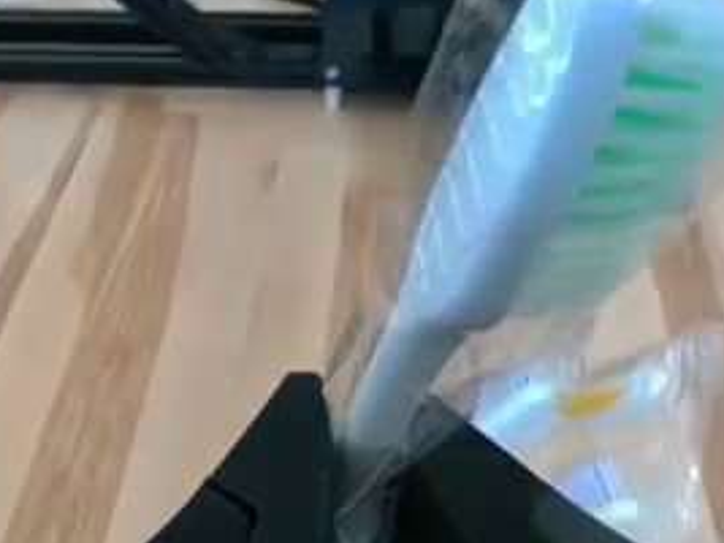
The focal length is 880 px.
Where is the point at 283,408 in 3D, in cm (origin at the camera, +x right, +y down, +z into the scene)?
(-0.9, 1.4, 9.3)

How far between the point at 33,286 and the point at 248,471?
17.10 inches

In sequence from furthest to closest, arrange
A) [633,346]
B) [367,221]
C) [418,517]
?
[367,221], [633,346], [418,517]

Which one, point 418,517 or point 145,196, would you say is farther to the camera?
point 145,196

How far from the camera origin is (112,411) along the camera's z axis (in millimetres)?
420

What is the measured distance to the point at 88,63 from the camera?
60.6 centimetres

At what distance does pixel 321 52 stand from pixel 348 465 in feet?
1.775

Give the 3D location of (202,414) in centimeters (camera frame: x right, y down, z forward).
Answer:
(-7.8, 6.9, 42.2)

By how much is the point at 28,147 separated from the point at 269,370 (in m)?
0.248

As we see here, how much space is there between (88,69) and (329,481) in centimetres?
58.8

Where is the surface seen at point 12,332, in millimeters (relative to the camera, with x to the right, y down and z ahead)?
(-186, 32, 452)

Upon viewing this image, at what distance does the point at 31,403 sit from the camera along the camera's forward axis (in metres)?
0.422

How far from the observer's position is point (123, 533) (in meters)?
0.376

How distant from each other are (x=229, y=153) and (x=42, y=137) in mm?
129

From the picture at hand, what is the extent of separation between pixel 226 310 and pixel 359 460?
384 millimetres

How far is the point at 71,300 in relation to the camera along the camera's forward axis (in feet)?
1.542

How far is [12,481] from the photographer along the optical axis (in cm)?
39.1

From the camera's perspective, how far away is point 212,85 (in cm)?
61.2

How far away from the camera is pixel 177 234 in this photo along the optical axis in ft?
1.668

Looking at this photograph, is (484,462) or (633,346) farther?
(633,346)

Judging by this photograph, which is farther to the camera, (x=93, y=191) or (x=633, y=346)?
(x=93, y=191)

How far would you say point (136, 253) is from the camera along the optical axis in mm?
497

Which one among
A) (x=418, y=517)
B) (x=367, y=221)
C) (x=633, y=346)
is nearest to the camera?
(x=418, y=517)
